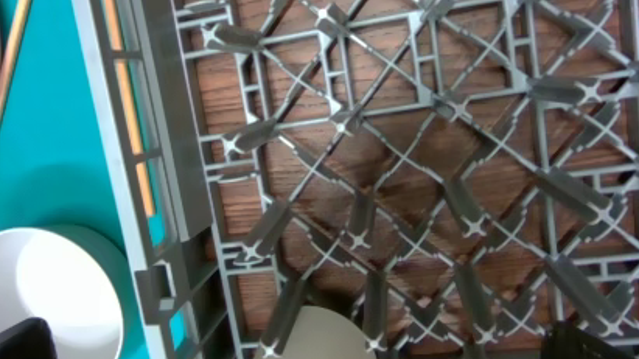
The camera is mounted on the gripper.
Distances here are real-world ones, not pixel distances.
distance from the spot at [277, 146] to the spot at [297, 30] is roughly 72 millimetres
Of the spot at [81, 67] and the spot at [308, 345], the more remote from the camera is the spot at [81, 67].
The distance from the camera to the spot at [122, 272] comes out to 321 millimetres.
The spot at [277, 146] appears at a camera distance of 316 millimetres.
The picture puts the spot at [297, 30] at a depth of 299 millimetres.
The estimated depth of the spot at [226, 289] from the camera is 329 millimetres.
